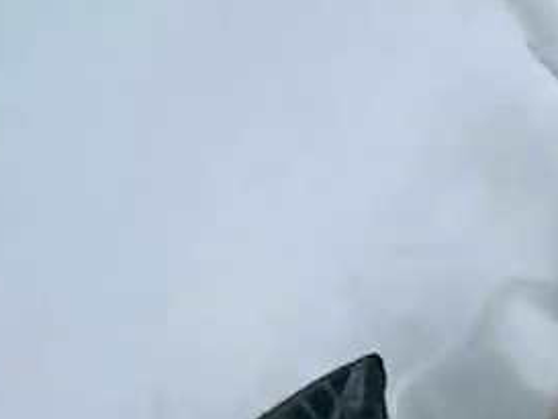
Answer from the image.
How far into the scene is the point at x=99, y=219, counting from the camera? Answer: about 41.6 centimetres
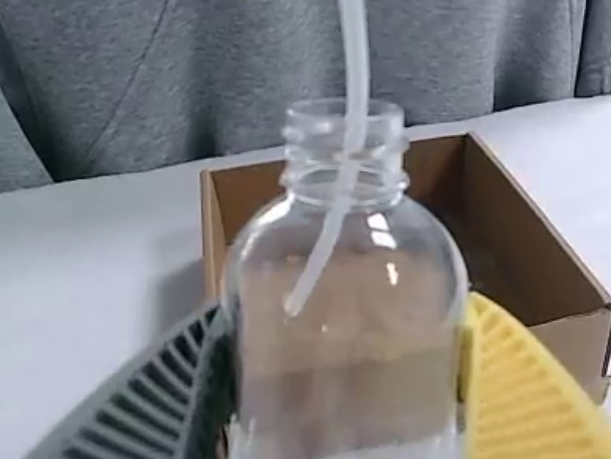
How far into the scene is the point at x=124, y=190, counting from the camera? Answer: about 45.0 centimetres
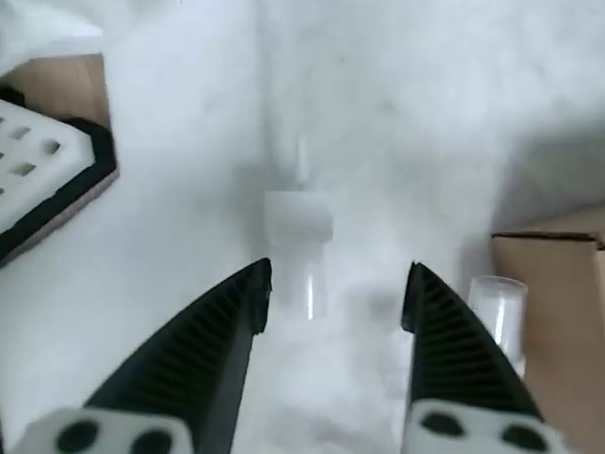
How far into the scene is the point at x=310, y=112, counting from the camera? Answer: about 17.7 centimetres
